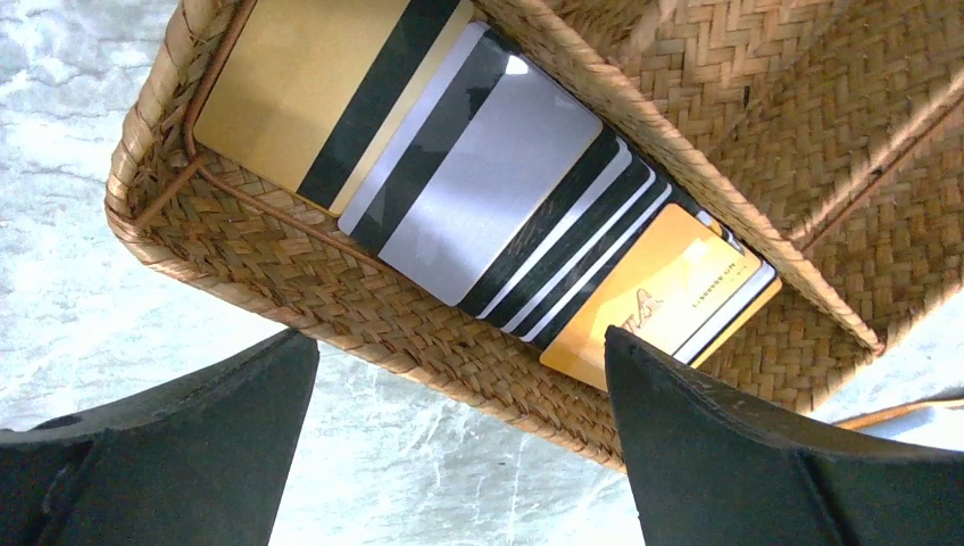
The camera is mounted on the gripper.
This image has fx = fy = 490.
closer to TCP (the gold credit card near column 681, row 272/the woven tray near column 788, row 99):
gold credit card
